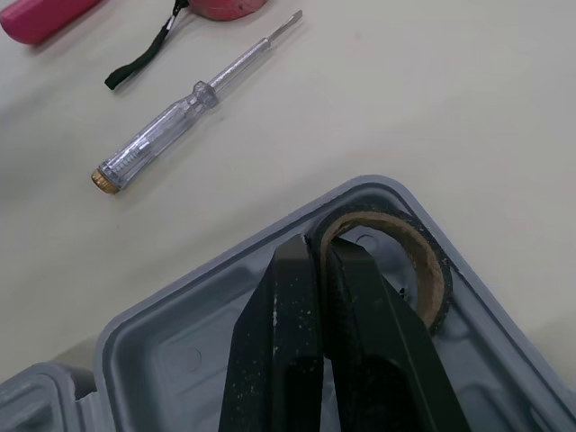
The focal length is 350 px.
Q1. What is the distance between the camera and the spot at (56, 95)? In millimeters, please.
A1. 211 mm.

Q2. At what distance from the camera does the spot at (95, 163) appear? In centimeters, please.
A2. Its depth is about 18.1 cm.

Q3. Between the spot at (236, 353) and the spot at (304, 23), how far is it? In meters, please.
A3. Just about 0.175 m.

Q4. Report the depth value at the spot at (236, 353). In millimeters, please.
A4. 61 mm, roughly.

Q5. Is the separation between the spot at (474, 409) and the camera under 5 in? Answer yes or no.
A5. yes

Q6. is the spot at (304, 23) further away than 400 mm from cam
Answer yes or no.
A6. no

